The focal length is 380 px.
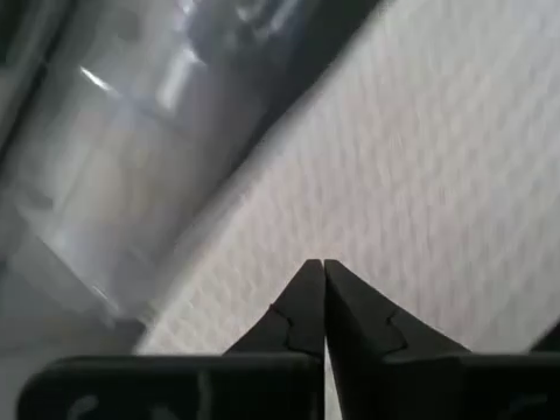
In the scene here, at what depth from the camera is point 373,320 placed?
69 millimetres

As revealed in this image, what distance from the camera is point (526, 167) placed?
0.389ft

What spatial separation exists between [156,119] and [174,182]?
37 millimetres

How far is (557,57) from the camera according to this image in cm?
11.8

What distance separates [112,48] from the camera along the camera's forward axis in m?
0.223

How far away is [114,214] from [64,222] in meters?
0.043

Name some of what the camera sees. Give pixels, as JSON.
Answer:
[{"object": "clear bin", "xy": [123, 152]}]

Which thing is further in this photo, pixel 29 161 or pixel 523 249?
pixel 29 161

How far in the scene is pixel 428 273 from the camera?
0.129m

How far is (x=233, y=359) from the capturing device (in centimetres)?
3.5

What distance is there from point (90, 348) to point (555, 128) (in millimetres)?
227

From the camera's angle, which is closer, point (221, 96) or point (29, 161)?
point (221, 96)

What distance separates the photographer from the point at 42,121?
0.799ft

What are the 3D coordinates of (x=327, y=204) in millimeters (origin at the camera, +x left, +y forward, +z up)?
(-19, 149, 2)

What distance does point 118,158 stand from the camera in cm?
20.9

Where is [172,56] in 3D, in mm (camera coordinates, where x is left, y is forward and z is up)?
(56, 197, 80)

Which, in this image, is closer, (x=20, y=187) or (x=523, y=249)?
(x=523, y=249)

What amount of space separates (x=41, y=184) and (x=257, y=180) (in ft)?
0.520
